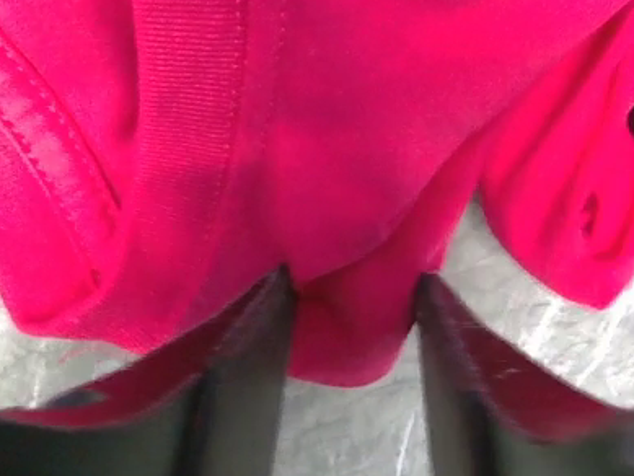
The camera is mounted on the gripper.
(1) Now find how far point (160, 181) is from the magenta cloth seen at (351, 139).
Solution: 36 millimetres.
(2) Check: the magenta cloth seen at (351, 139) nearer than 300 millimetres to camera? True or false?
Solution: True.
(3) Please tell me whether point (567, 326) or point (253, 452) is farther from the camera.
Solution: Point (567, 326).
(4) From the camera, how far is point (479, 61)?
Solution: 117 millimetres.
